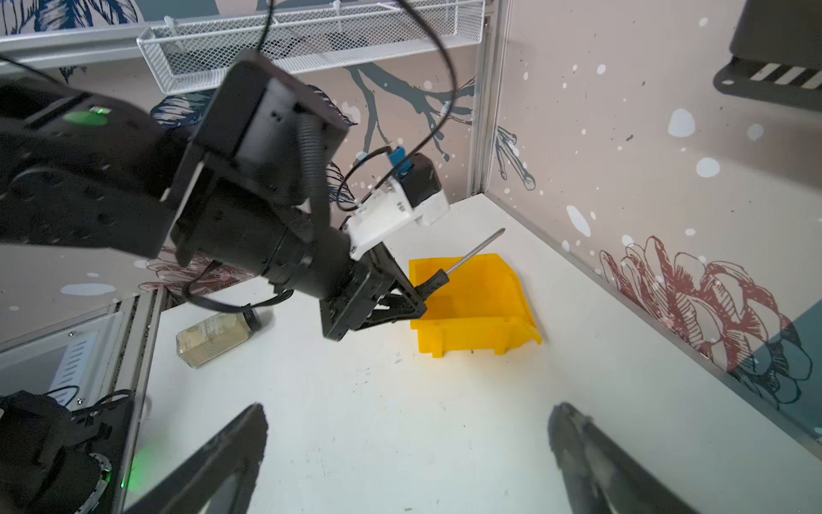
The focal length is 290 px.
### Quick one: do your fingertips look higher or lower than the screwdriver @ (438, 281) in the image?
Lower.

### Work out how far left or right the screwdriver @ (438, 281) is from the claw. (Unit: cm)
Right 3.2cm.

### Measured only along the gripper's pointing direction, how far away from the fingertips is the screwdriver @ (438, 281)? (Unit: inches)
7.3in.

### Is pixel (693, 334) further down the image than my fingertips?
No.

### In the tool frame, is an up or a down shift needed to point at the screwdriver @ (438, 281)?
Down.

